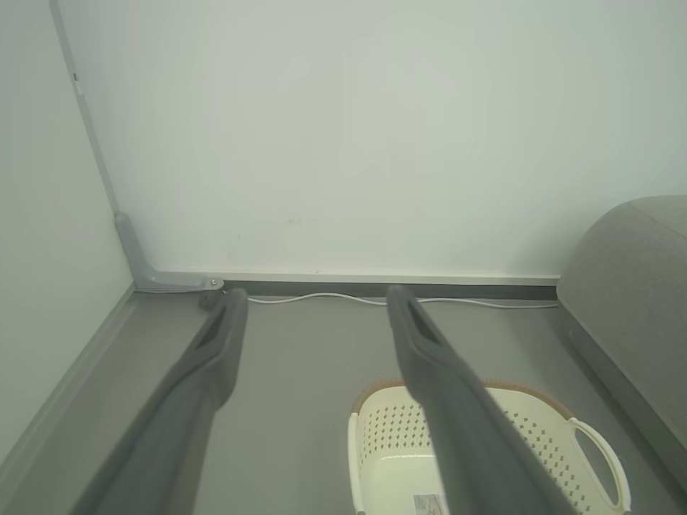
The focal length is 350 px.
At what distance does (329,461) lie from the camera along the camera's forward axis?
1.746ft

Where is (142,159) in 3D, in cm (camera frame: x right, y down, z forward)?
(-41.4, -20.4, 69.7)

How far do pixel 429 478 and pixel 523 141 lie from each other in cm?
63.8

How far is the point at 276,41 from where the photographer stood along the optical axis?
0.599 m

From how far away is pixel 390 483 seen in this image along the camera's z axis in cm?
49.7

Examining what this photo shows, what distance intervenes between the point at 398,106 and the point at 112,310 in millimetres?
717

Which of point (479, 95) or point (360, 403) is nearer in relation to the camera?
point (360, 403)

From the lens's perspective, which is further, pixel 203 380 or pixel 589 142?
pixel 589 142

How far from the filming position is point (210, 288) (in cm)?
81.9

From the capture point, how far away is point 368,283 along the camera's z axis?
87.2cm

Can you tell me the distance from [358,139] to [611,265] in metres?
0.507

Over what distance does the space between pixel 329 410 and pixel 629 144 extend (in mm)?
791

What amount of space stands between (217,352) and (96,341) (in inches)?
29.67

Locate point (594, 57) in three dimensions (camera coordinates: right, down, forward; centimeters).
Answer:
(44.5, -35.6, 62.7)

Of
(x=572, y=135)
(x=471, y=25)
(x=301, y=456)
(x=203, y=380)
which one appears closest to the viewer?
(x=203, y=380)

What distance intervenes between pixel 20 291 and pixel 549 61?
948mm

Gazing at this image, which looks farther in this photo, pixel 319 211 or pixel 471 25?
pixel 319 211

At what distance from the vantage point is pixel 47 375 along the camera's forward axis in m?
0.524

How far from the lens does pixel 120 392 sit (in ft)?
2.034

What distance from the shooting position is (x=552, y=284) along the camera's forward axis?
0.894m

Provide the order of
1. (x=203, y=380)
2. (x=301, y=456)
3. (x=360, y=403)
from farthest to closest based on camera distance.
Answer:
1. (x=301, y=456)
2. (x=360, y=403)
3. (x=203, y=380)

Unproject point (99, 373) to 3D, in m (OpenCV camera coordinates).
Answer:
(-0.489, 0.234, 0.653)

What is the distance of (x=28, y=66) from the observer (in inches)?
18.91
